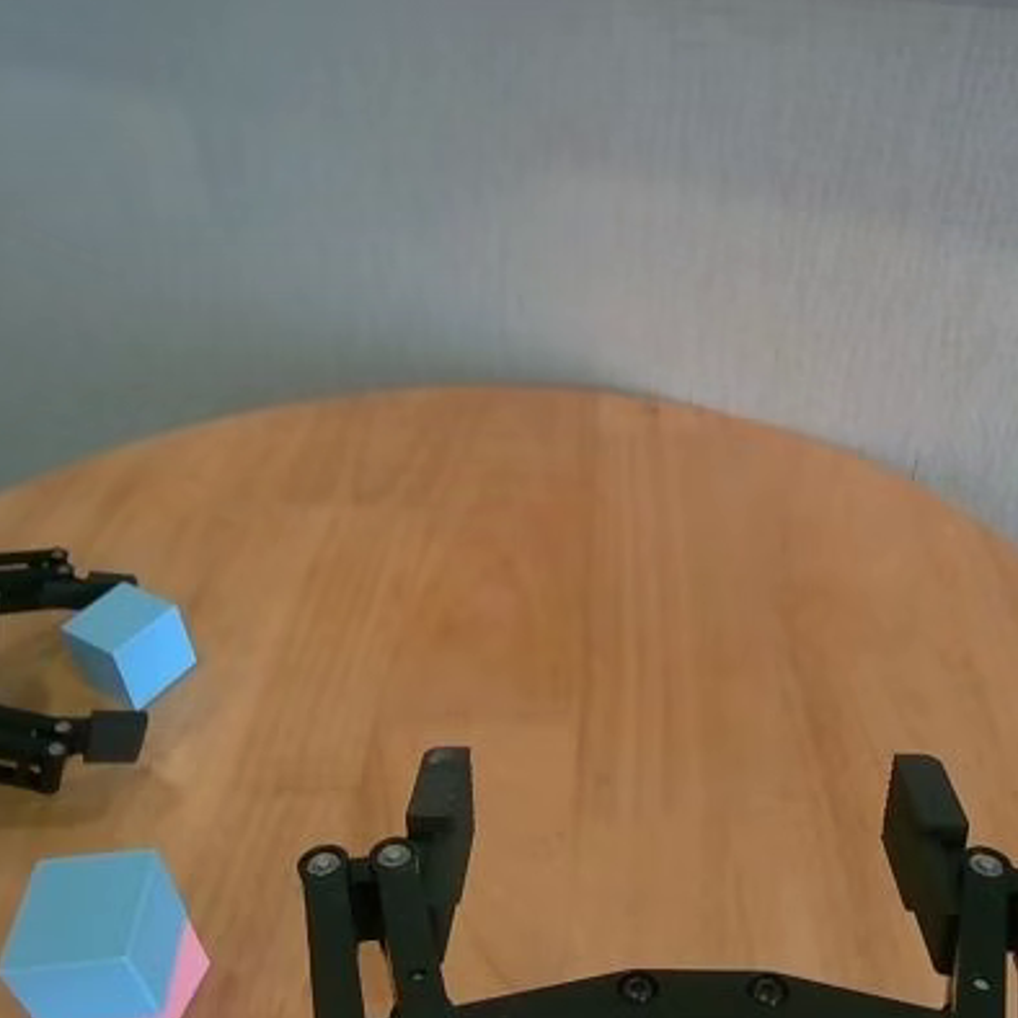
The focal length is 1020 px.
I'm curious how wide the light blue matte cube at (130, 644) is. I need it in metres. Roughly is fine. 0.04 m
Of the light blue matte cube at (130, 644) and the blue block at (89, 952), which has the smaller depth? The blue block
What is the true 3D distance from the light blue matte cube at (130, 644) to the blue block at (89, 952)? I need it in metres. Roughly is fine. 0.15 m
